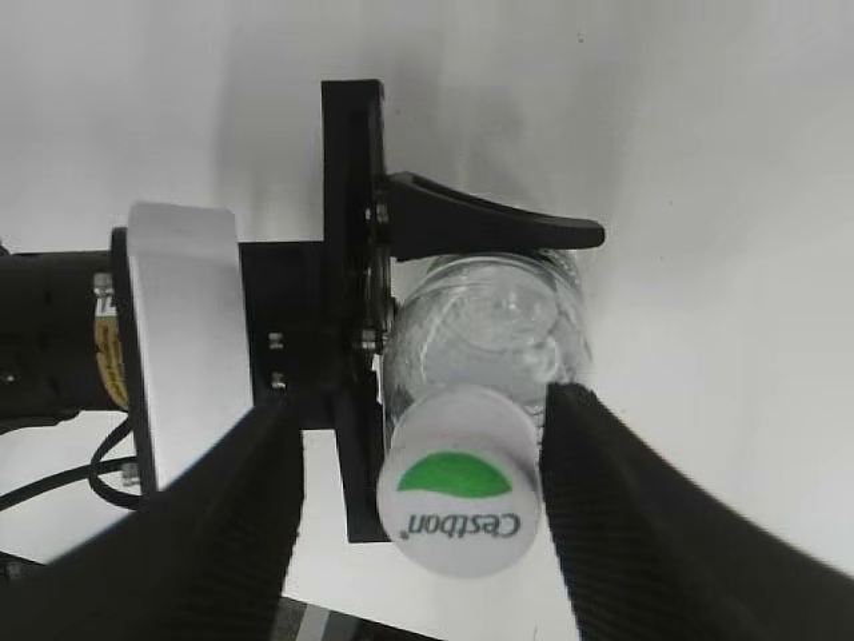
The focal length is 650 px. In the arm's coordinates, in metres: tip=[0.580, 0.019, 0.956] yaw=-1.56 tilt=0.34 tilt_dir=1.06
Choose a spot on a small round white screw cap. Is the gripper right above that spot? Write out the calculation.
Small round white screw cap: at (461, 501)
Going straight down, the gripper lands at: (435, 414)
Error right in the image ≈ 0.007 m
Error up in the image ≈ -0.014 m
Image right, in the arm's axes = (cos(yaw), sin(yaw)) = (cos(-1.56), sin(-1.56)) = (0.011, -1.000)
Image up, in the arm's axes = (-sin(yaw), cos(yaw)) = (1.000, 0.011)
Move = error right × image right + error up × image up = 0.007 × (0.011, -1.000) + (-0.014) × (1.000, 0.011) = (-0.014, -0.007) m
Target = tip + move = (0.580, 0.019) + (-0.014, -0.007) = (0.566, 0.012) m
Distance to move = √((-0.014)² + (-0.007)²) = 0.016 m
Lined up (within 0.02 m)? 0.016 < 0.02, so yes
